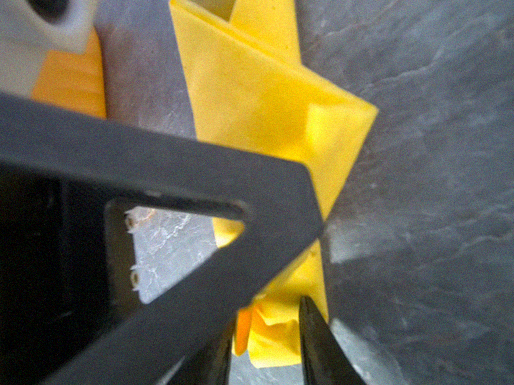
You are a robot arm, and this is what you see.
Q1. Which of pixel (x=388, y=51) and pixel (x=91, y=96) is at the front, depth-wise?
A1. Pixel (x=388, y=51).

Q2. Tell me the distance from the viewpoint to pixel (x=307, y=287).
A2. 9.4 cm.

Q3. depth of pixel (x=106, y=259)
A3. 7.5 cm.

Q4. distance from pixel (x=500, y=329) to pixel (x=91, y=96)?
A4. 30.2 cm.

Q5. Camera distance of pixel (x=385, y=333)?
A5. 8.4 cm.

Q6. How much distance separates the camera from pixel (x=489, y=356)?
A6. 6.6 cm.

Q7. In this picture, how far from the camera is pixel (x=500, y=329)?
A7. 6.3 cm.

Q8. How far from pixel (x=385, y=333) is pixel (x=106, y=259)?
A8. 10.5 cm.

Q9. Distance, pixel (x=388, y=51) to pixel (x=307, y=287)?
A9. 8.9 cm.

